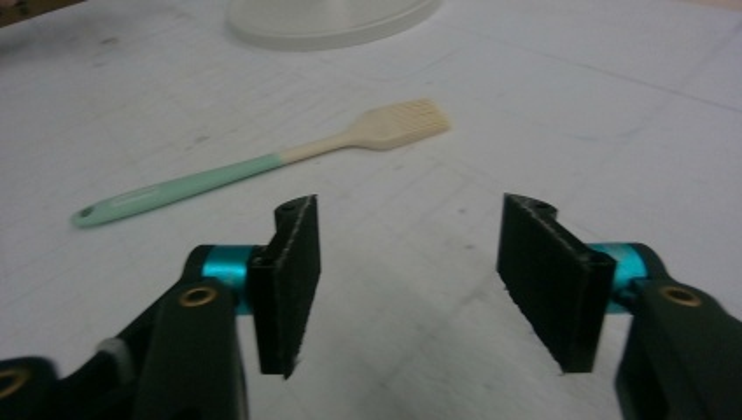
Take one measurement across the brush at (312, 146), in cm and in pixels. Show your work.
Real span ≈ 19.5 cm
Edges: (86, 206), (442, 113)
Span in pixels = sqrt((442 - 86)^2 + (206 - 113)^2) = 368 px
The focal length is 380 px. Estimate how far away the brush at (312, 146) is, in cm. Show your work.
Distance = focal length * real span / span in pixels = 380 * 19.5 / 368 = 20.1 cm
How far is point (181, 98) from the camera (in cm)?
27.4
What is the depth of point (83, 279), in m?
0.170
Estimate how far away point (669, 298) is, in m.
0.064
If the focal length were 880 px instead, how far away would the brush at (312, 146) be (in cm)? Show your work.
Distance = focal length * real span / span in pixels = 880 * 19.5 / 368 = 46.6 cm
